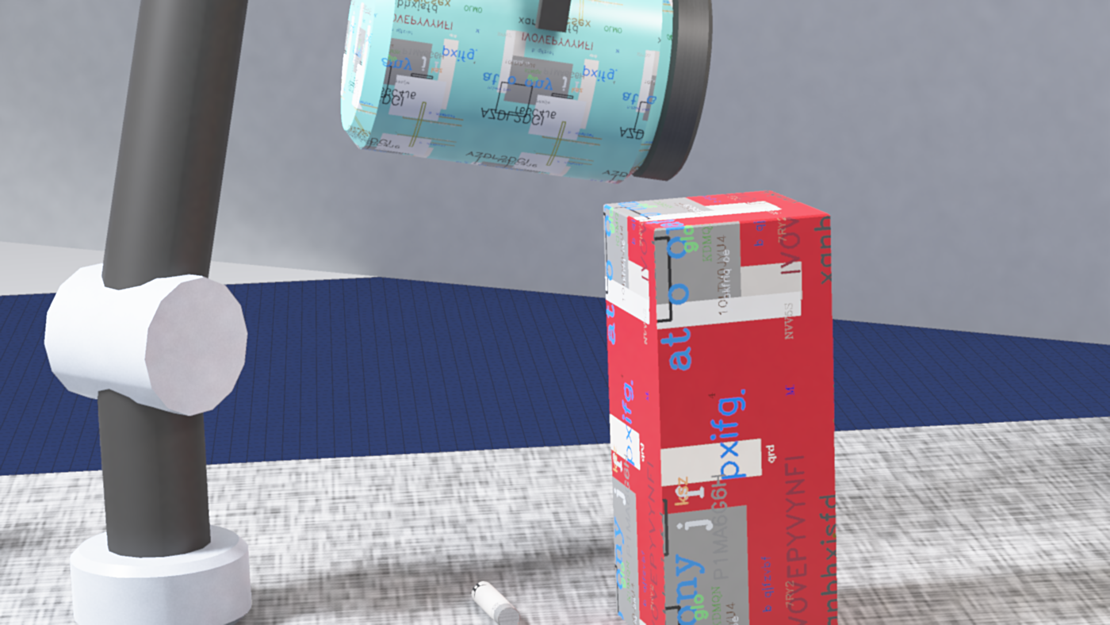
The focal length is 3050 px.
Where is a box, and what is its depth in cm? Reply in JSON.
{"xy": [721, 410], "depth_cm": 128.3}
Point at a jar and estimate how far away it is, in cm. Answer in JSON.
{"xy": [530, 84], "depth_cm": 106.1}
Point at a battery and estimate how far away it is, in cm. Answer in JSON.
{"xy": [495, 604], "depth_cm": 135.4}
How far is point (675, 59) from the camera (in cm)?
107.2
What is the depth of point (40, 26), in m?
6.376
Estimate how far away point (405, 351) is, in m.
5.283
